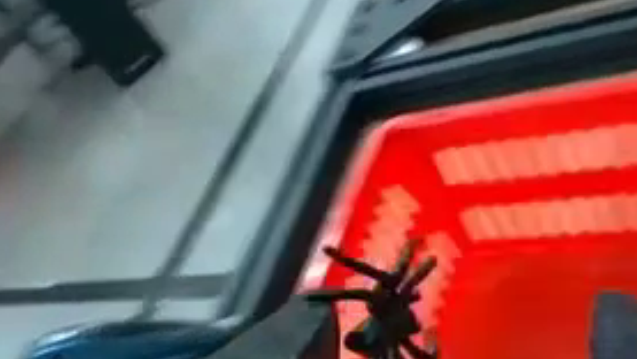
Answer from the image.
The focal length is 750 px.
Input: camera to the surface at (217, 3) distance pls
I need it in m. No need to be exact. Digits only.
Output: 3.1
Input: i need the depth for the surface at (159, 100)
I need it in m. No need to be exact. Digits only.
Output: 2.8
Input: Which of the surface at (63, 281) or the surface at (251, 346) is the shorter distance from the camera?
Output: surface at (251, 346)
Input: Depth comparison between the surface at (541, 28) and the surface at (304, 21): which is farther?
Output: surface at (304, 21)
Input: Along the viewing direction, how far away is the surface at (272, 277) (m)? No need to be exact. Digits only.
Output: 0.3
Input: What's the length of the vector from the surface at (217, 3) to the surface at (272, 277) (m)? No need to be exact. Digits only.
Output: 3.0
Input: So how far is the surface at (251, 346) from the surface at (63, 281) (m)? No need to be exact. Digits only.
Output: 2.3
